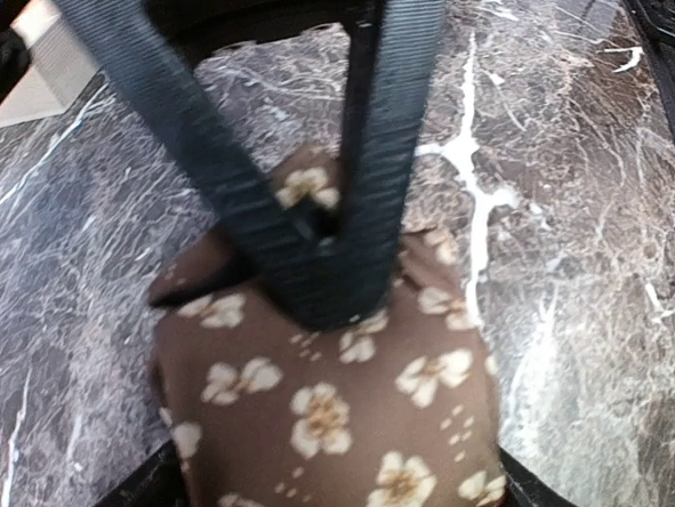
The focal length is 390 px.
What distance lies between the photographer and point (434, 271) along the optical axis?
0.219ft

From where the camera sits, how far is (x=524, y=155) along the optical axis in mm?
146

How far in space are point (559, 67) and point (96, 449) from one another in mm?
272

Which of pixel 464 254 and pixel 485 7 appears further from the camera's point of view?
pixel 485 7

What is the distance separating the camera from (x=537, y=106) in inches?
6.27

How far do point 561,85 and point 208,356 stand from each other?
0.20 m

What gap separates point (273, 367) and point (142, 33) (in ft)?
0.17

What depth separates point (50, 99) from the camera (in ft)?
0.63

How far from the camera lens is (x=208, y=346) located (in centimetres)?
6.1

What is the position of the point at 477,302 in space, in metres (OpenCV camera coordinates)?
(0.045, 0.015, 0.119)

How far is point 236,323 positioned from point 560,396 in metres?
0.10

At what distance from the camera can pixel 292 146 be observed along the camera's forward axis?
159 millimetres

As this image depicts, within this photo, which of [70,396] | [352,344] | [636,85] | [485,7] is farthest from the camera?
[485,7]

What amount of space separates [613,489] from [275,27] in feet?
0.50

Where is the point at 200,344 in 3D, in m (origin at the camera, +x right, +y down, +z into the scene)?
(-0.023, 0.015, 0.061)

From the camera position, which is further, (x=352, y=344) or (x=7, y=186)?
(x=7, y=186)

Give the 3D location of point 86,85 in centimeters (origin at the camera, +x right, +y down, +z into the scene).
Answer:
(-17.1, -11.7, 21.3)

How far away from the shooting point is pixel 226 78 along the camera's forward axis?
19.0 centimetres

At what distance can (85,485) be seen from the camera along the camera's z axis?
0.321 ft

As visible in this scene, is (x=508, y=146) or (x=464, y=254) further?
(x=508, y=146)

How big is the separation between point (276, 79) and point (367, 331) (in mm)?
161

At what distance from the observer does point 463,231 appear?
132 mm

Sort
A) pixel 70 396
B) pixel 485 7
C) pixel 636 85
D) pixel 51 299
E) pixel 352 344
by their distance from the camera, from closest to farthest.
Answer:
pixel 352 344, pixel 70 396, pixel 51 299, pixel 636 85, pixel 485 7
